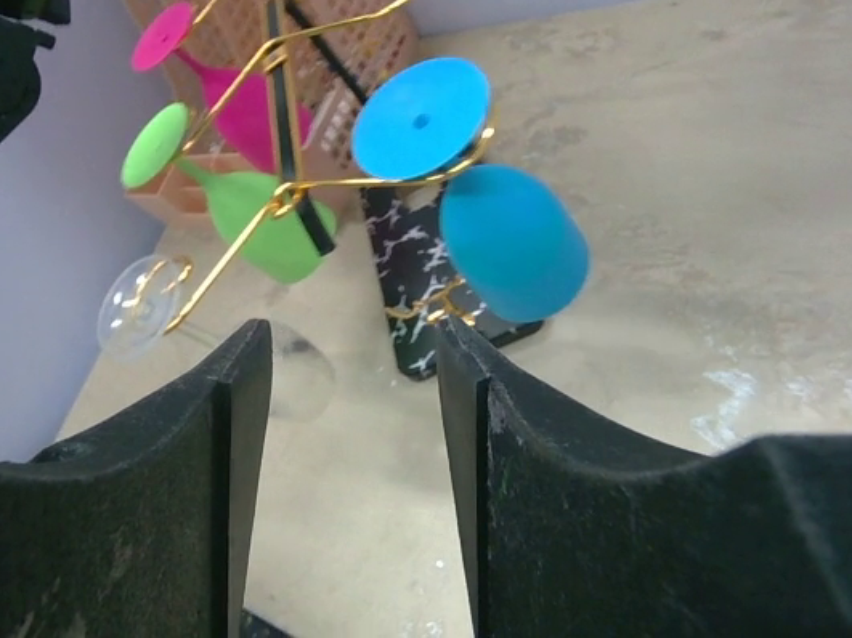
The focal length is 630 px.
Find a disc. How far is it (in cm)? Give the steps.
Pixel: (427, 116)
Opposite edges: (367, 174), (476, 65)
Apparent span = √((476 - 367)² + (174 - 65)²) = 154 px
Real span ≈ 7.7 cm
Depth = focal length × real span / apparent span = 630 × 7.7 / 154 = 31.5 cm
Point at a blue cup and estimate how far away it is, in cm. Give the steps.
Pixel: (515, 244)
Opposite edges: (462, 275), (563, 206)
Apparent span = √((563 - 462)² + (275 - 206)²) = 122 px
Real span ≈ 7.3 cm
Depth = focal length × real span / apparent span = 630 × 7.3 / 122 = 37.7 cm
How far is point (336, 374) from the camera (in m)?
0.639
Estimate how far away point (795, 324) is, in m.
0.445
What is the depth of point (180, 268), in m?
0.385
